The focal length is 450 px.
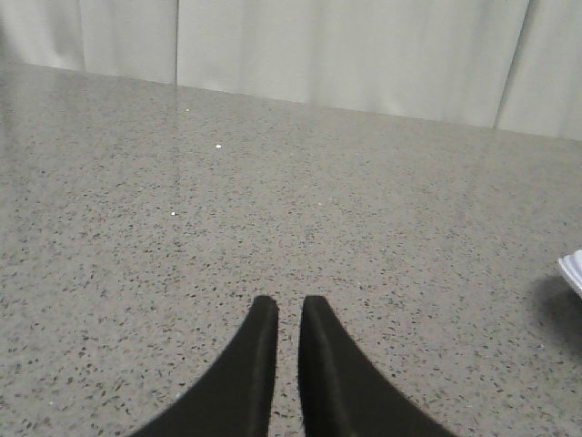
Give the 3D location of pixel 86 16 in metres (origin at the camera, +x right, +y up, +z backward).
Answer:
(-0.246, 0.220, -0.543)

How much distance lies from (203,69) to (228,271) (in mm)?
377

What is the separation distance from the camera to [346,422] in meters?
0.064

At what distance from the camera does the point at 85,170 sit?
0.357 meters

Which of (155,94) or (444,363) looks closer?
(444,363)

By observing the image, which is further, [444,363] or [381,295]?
[381,295]

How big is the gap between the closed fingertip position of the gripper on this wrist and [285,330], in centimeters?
12.2

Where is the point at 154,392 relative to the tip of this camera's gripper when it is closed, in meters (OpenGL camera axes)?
(-0.058, -0.048, -0.075)

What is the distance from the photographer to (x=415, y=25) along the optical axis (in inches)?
21.70

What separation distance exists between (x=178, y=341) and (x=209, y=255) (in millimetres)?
72

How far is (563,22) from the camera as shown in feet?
1.784

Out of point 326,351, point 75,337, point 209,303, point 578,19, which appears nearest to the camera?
point 326,351

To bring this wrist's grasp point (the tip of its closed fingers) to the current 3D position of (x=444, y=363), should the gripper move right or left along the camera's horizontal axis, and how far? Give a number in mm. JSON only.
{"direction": "right", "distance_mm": 77}

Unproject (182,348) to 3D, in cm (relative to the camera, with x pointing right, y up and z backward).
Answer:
(-5.2, -7.0, -21.4)

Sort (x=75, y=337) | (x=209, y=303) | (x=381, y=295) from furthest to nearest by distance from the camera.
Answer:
(x=381, y=295) > (x=209, y=303) > (x=75, y=337)

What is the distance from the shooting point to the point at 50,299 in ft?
0.760

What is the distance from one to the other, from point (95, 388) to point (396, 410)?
0.163 m

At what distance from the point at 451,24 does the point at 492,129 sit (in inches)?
5.96

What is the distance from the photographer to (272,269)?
0.277 meters

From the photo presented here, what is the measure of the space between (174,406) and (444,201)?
36.1 cm

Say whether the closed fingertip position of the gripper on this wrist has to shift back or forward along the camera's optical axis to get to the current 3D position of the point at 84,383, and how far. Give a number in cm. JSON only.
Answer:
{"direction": "forward", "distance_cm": 7.4}

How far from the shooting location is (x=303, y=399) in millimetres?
104

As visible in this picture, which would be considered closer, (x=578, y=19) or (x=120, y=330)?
(x=120, y=330)

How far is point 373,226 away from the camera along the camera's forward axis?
0.340 m

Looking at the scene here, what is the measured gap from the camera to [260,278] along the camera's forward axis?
0.268m

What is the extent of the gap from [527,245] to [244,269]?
8.74 inches

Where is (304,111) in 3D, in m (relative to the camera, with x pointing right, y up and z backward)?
(0.016, 0.113, -0.572)
